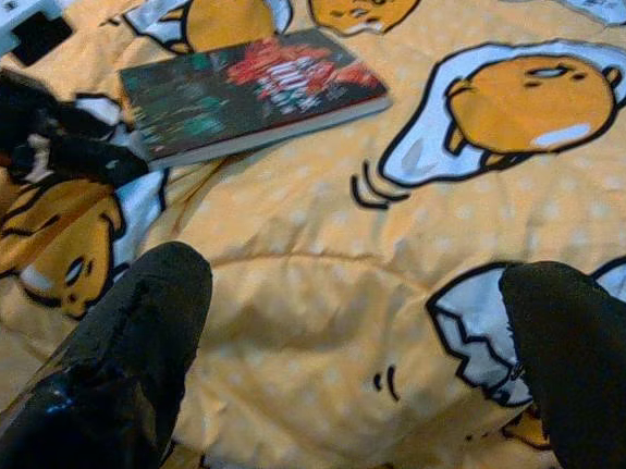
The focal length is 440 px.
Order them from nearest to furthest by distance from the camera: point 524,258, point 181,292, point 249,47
point 181,292 → point 524,258 → point 249,47

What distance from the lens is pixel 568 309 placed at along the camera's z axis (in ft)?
0.254

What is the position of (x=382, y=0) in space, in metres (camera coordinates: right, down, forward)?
(0.079, -0.265, 0.494)

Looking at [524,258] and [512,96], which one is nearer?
[524,258]

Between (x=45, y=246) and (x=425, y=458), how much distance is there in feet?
1.243

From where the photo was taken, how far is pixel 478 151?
0.336m

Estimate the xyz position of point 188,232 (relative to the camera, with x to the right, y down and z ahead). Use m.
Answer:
(-0.090, -0.001, 0.321)

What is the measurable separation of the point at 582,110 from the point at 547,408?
0.347 m

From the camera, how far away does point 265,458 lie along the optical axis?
0.363 m

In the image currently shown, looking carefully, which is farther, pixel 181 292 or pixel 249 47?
pixel 249 47

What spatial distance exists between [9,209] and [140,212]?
0.404 feet

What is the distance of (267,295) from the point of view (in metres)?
0.312

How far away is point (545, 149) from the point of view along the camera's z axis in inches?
13.10

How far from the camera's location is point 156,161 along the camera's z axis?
0.331m

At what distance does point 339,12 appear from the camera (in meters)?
0.489

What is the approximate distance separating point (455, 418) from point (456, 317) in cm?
9.4

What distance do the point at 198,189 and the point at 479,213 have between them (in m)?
0.209

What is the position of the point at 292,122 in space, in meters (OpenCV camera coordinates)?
(-0.017, -0.090, 0.356)

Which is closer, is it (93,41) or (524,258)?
(524,258)

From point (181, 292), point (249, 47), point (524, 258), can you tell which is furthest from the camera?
point (249, 47)

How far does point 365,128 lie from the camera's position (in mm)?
358

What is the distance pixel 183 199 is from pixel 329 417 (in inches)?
7.79

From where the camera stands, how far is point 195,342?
3.60 inches
